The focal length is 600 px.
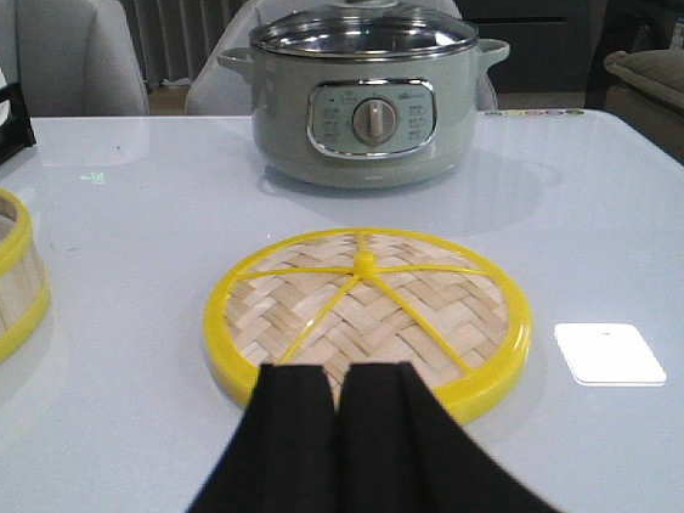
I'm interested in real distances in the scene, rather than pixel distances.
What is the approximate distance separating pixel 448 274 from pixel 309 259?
0.331 ft

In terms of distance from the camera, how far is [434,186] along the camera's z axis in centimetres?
63.1

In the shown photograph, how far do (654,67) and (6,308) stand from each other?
4.975 feet

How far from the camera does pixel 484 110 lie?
2.929 feet

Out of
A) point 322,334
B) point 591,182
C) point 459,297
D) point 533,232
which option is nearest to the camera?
point 322,334

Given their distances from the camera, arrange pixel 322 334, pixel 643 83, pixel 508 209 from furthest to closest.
pixel 643 83 > pixel 508 209 > pixel 322 334

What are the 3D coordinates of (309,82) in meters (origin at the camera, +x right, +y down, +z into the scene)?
(-0.030, -0.161, 0.549)

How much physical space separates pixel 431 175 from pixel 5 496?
450 millimetres

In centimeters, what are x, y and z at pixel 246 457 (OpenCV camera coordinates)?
(-1.4, 2.9, 8.6)

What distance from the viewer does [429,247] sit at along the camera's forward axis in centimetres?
46.7

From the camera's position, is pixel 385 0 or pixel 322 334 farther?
pixel 385 0

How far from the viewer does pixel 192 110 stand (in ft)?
2.992

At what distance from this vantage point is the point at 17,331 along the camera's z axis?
39.8 cm

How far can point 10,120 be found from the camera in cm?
72.6

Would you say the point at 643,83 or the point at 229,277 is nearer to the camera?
the point at 229,277

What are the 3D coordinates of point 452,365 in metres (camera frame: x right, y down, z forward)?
(0.064, 0.063, 0.349)

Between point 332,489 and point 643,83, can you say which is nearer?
point 332,489

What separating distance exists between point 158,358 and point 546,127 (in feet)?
2.021

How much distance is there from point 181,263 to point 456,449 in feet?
1.442

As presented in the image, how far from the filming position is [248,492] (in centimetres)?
7.8

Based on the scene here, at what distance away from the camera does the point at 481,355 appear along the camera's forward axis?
1.175 feet

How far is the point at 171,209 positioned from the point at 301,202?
12.9 centimetres

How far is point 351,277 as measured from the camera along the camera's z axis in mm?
403
